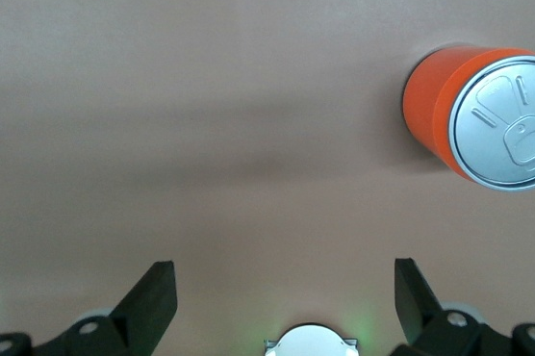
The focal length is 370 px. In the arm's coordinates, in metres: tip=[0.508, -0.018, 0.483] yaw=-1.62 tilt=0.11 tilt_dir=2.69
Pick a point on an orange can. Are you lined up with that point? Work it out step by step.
Orange can: at (498, 113)
Where the gripper would land: (312, 104)
Gap right in the picture ≈ 0.220 m
Gap up in the picture ≈ 0.019 m (measured in the arm's xy plane; from this camera angle, the point appears below the landing spot)
Picture right, in the arm's axes = (cos(yaw), sin(yaw)) = (cos(-1.62), sin(-1.62)) = (-0.049, -0.999)
Picture up, in the arm's axes = (-sin(yaw), cos(yaw)) = (0.999, -0.049)
Move = gap right * picture right + gap up * picture up = 0.220 * (-0.049, -0.999) + 0.019 * (0.999, -0.049) = (0.008, -0.221) m
Target = tip + move = (0.508, -0.018) + (0.008, -0.221) = (0.516, -0.239) m
Distance to move = sqrt(0.008^2 + (-0.221)^2) = 0.221 m
Lined up (within 0.02 m)? 0.221 >= 0.02, so no
